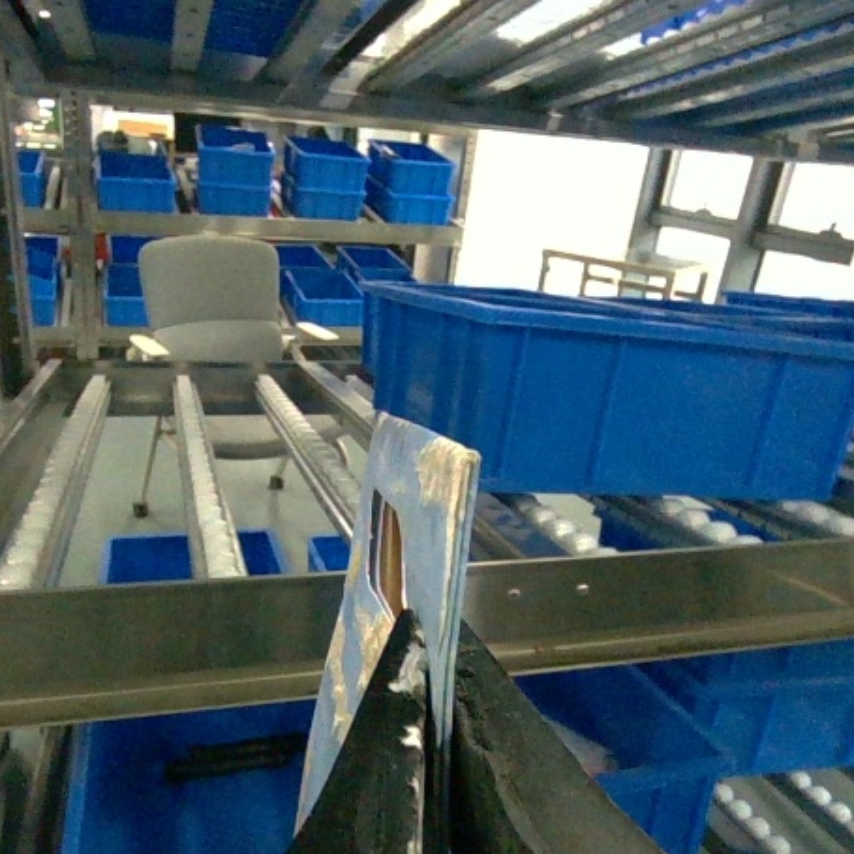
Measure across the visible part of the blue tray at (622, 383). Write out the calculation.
Actual span ≈ 18.1 cm
Endpoints: (612, 493), (629, 314)
Span in pixels = √((629 - 612)² + (493 - 314)²) = 180 px
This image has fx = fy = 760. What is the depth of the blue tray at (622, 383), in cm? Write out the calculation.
Distance from the camera = focal length · actual span / span in pixels = 760 · 18.1 / 180 = 76.4 cm
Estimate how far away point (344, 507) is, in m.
0.770
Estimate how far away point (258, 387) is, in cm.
137.0
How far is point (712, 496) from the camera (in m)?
0.802
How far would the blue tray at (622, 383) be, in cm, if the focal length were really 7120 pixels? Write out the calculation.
Distance from the camera = focal length · actual span / span in pixels = 7120 · 18.1 / 180 = 716.0 cm
